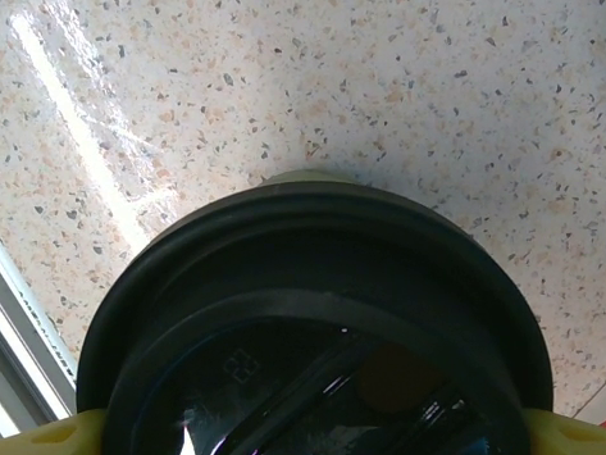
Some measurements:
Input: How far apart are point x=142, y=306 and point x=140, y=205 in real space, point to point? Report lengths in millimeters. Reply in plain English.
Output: 117 millimetres or so.
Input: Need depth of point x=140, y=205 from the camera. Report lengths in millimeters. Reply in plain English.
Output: The depth is 194 millimetres.
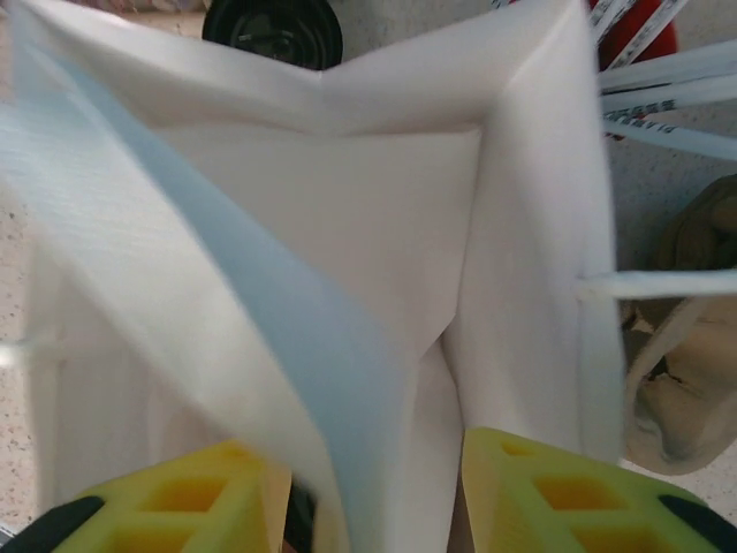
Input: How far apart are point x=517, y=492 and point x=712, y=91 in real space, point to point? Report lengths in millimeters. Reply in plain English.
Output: 217 millimetres or so.
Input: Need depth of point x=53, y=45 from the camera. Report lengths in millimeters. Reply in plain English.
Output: The depth is 84 millimetres.
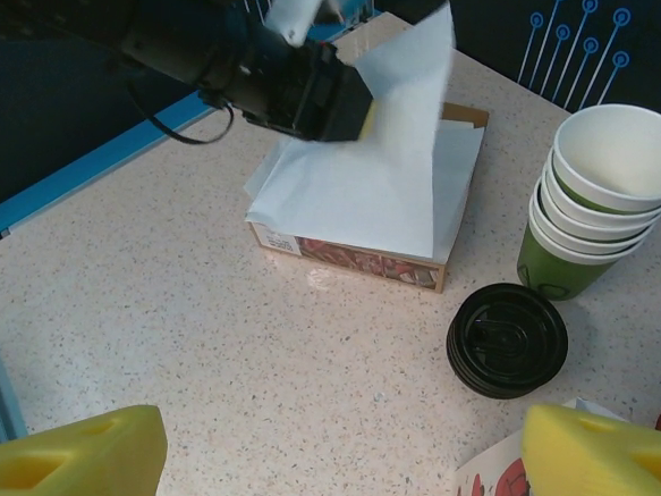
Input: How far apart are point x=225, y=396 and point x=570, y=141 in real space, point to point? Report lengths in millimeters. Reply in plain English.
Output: 366 millimetres or so.
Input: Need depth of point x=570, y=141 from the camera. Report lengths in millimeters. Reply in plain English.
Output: The depth is 324 millimetres.
